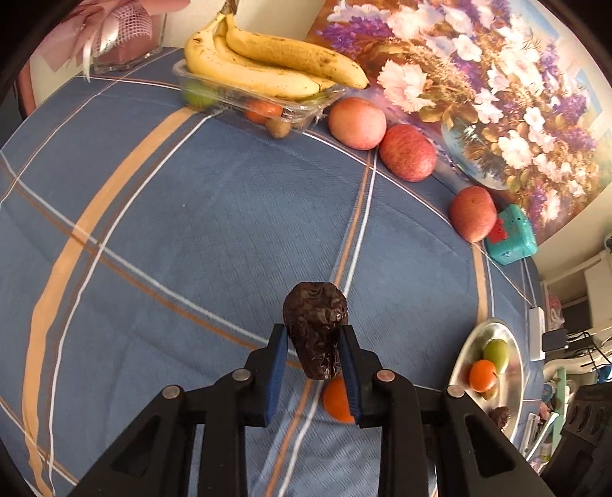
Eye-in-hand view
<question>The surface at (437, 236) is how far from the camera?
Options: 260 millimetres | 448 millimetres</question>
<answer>260 millimetres</answer>
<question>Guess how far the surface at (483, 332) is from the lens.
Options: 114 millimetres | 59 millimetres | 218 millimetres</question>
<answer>218 millimetres</answer>
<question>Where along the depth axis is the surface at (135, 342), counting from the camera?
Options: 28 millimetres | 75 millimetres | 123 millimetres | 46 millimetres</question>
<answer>123 millimetres</answer>
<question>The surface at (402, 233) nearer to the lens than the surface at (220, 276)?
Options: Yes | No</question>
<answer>No</answer>
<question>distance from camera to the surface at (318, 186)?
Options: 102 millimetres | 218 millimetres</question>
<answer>218 millimetres</answer>
